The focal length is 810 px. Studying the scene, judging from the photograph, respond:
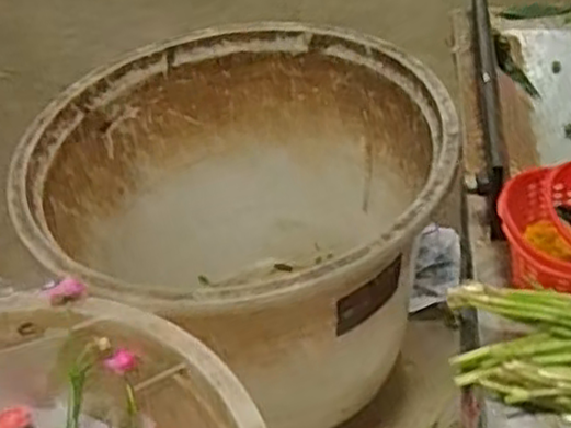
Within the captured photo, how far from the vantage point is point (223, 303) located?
43.74 inches

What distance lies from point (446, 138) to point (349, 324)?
0.335 metres

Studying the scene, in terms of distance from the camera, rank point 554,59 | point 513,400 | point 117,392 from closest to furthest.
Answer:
point 513,400 → point 554,59 → point 117,392

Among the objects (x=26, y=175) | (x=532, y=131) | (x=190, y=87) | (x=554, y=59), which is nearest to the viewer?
(x=532, y=131)

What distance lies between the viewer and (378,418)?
1.564 m

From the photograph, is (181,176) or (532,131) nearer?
(532,131)

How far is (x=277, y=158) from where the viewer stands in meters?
1.822

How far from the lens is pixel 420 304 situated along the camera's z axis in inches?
69.25

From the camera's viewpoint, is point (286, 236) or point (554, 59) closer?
point (554, 59)

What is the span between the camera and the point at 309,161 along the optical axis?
176.8 cm

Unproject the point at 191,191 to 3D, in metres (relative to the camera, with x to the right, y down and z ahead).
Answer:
(-0.218, -0.055, 1.907)

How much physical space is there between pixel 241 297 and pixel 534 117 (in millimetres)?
449

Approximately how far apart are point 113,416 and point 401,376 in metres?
0.655

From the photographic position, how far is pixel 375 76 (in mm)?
1535

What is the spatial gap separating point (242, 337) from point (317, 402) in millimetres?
310

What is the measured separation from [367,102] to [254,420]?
0.796 metres

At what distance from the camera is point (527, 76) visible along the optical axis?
1.008 metres

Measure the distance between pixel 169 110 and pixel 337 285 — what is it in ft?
2.435

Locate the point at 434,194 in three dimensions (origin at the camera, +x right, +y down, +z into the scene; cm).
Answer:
(22.2, -2.9, 119.6)

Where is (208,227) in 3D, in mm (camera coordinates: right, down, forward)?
(-179, 30, 1931)

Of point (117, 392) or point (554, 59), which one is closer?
point (554, 59)

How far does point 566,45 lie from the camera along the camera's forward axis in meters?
1.048

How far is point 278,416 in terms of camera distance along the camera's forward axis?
1.443 meters
